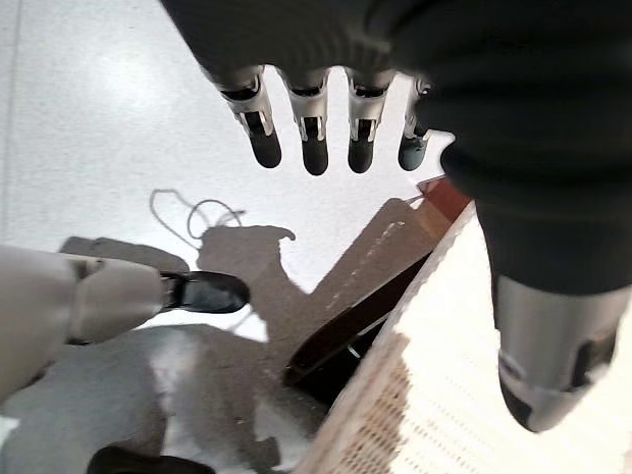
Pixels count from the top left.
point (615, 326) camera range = 6 cm.
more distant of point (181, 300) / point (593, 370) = Point (181, 300).
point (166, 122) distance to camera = 55 cm.
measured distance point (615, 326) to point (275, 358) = 54 cm.
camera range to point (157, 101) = 55 cm.
